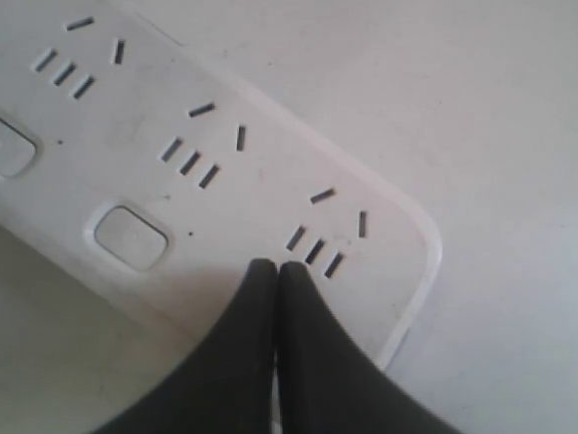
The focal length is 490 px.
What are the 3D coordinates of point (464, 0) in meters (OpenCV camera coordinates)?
(0.064, -0.079, 0.178)

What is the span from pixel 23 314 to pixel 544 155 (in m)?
0.170

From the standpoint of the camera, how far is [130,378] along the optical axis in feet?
0.459

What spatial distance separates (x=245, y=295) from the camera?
0.336 ft

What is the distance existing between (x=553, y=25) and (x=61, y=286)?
7.43 inches

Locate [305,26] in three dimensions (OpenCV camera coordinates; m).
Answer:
(0.006, -0.067, 0.169)

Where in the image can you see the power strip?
[214, 190]

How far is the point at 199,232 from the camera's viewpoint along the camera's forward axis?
5.12 inches

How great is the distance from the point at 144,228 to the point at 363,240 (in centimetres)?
5.9

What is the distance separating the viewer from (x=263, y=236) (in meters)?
0.132

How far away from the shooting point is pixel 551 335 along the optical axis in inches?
6.01

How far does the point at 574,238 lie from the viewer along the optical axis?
6.32 inches

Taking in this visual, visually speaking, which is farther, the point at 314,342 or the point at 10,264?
the point at 10,264

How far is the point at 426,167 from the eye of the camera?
0.162 meters

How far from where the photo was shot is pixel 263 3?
170mm

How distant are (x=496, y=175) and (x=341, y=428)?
0.121m

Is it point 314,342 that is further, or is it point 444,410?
point 444,410

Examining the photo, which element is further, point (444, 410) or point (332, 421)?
point (444, 410)
